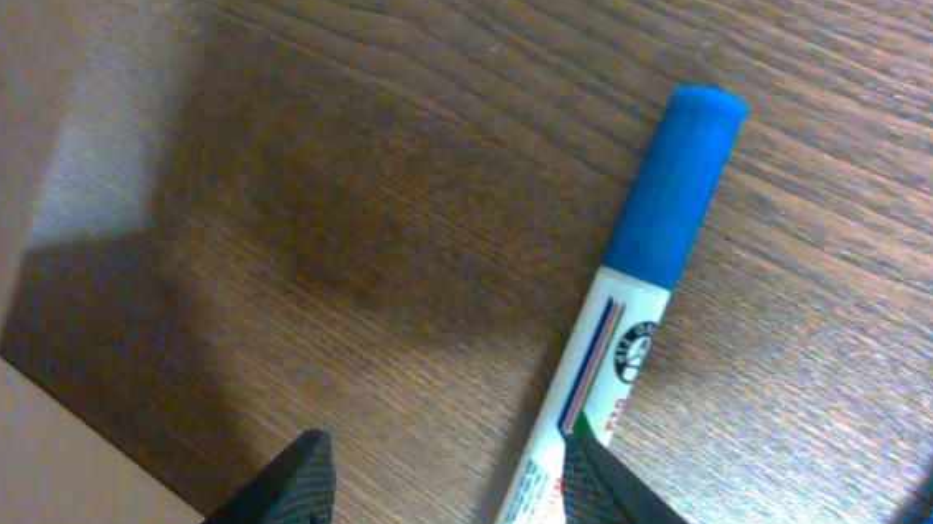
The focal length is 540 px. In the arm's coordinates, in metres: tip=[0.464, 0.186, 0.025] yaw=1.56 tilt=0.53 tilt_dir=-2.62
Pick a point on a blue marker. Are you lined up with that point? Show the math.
Blue marker: at (661, 218)
Going straight down, the gripper lands at: (489, 409)
Gap right in the picture ≈ 0.037 m
Gap up in the picture ≈ 0.043 m
Picture right, in the arm's axes = (cos(yaw), sin(yaw)) = (cos(1.56), sin(1.56)) = (0.011, 1.000)
Picture up, in the arm's axes = (-sin(yaw), cos(yaw)) = (-1.000, 0.011)
Move = gap right × picture right + gap up × picture up = 0.037 × (0.011, 1.000) + 0.043 × (-1.000, 0.011) = (-0.043, 0.037) m
Target = tip + move = (0.464, 0.186) + (-0.043, 0.037) = (0.421, 0.223) m
Length of the move = √((-0.043)² + 0.037²) = 0.057 m
Lined up (within 0.02 m)? 0.057 ≥ 0.02, so no
